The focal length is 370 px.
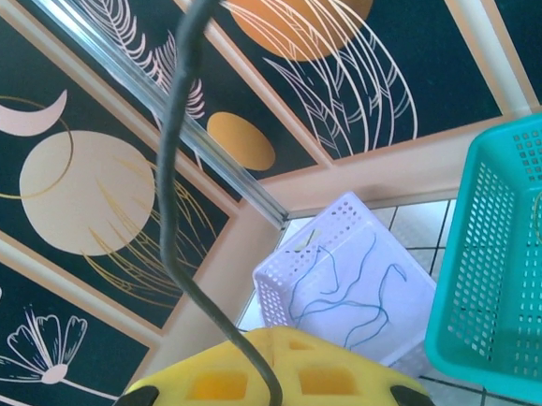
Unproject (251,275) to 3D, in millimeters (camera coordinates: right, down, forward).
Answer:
(-49, 179, 909)

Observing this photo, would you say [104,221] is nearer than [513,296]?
No

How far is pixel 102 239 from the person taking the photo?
73.2cm

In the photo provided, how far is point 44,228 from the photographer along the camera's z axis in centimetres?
67.0

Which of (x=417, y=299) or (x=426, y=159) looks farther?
(x=426, y=159)

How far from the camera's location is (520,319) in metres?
0.438

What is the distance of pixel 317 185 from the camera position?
84.1cm

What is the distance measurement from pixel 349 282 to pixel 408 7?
0.429 metres

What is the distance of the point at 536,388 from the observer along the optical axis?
297mm

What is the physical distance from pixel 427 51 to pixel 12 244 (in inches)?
28.68

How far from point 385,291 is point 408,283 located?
40 mm

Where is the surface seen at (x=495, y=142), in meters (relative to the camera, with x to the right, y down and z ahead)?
(0.311, -0.083, 0.514)

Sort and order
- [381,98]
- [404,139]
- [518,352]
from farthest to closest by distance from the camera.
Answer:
[404,139], [381,98], [518,352]

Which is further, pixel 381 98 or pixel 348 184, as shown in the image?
pixel 348 184

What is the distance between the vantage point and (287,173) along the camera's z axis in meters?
0.857

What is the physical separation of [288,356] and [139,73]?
827 millimetres

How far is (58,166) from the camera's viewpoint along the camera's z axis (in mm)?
696

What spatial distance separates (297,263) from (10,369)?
1.779ft

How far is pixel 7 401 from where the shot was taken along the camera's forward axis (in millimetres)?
603

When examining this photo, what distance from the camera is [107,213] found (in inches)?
29.24

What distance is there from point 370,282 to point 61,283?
561 mm

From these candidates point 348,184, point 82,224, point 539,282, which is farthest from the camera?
point 348,184

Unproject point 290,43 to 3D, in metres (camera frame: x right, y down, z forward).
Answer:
(0.030, -0.245, 0.572)
